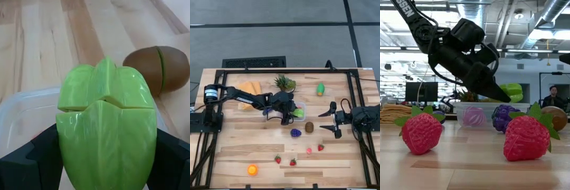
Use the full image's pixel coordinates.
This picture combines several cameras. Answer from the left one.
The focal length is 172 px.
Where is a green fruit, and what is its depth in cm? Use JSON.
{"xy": [106, 126], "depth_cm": 7.2}
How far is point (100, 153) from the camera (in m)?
0.070
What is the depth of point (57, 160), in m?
0.080
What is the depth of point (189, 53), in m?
0.223
